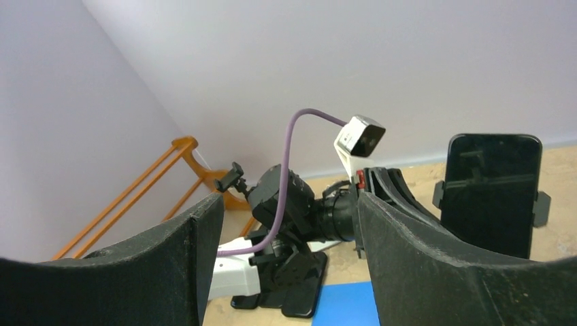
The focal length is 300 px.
(1) How much space is there between your fingertips and the phone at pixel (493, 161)? Reply in plain English.
Solution: 0.208 m away.
